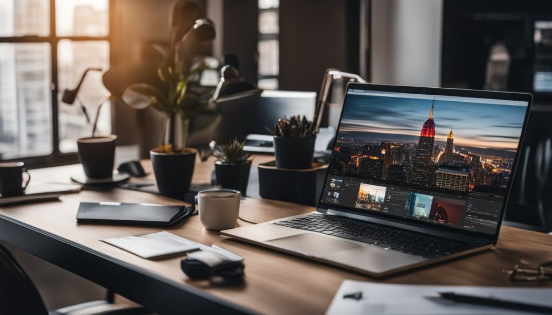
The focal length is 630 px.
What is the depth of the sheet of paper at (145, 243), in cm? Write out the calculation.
Edge pixels: (101, 240), (201, 246)
Actual span ≈ 18.8 cm
Span in pixels = √((201 - 101)² + (246 - 240)²) = 100 px
Distance = focal length × actual span / span in pixels = 630 × 18.8 / 100 = 118.4 cm
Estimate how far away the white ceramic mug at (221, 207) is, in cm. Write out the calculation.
Edge pixels: (196, 198), (241, 198)
Actual span ≈ 9.5 cm
Span in pixels = 241 - 196 = 45 px
Distance = focal length × actual span / span in pixels = 630 × 9.5 / 45 = 133.0 cm
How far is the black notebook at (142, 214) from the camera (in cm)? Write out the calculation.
Edge pixels: (77, 211), (190, 215)
Actual span ≈ 25.5 cm
Span in pixels = √((190 - 77)² + (215 - 211)²) = 113 px
Distance = focal length × actual span / span in pixels = 630 × 25.5 / 113 = 142.2 cm
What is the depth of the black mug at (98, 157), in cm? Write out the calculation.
Edge pixels: (96, 136), (96, 179)
Actual span ≈ 12.7 cm
Span in pixels = 179 - 136 = 43 px
Distance = focal length × actual span / span in pixels = 630 × 12.7 / 43 = 186.1 cm
